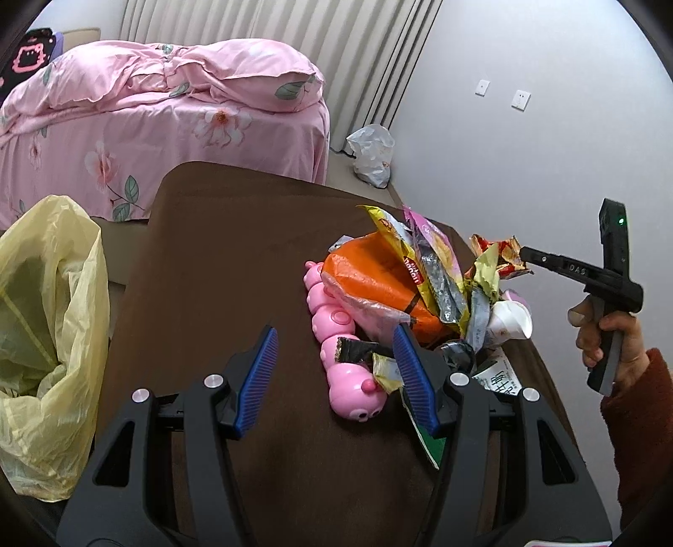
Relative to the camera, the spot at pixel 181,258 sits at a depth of 20 centimetres.
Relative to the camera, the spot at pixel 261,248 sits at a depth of 25 centimetres.
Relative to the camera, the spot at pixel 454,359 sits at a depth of 15 centimetres.
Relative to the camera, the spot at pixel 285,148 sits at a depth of 42 centimetres.
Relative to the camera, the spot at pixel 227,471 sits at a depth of 4 centimetres.
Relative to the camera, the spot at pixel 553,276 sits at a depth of 58 centimetres.
